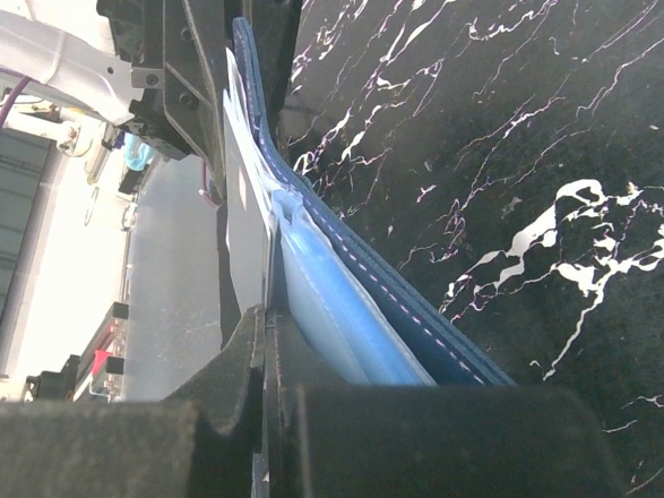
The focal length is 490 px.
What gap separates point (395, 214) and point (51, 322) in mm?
2293

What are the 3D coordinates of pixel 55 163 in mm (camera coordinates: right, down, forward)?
(-1573, -488, 2626)

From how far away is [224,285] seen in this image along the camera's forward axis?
0.530 metres

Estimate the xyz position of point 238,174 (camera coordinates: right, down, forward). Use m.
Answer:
(-0.031, -0.024, 0.159)

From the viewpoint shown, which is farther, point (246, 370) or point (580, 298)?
point (580, 298)

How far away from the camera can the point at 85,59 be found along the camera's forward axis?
436 millimetres

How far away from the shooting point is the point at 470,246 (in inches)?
10.92

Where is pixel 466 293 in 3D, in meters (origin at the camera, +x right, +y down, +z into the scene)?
(0.070, 0.024, 0.270)

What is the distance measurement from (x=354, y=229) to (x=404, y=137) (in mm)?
73

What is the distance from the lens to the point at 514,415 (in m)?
0.034

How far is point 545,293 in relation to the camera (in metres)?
0.235

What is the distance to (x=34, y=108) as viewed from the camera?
52.93 inches

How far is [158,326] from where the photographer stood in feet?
2.280

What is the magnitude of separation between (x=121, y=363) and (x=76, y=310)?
1.623 metres

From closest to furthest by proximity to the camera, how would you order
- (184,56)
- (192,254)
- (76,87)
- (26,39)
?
(184,56)
(26,39)
(76,87)
(192,254)

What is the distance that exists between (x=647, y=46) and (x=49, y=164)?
296.5 cm

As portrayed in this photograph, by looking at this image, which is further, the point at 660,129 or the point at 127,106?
the point at 127,106

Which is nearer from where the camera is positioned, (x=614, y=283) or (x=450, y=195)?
(x=614, y=283)

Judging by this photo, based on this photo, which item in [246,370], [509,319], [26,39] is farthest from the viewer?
[26,39]

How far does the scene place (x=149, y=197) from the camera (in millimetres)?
959

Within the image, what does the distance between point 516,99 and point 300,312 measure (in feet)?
0.696

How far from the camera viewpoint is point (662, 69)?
220 mm

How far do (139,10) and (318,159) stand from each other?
0.191 metres
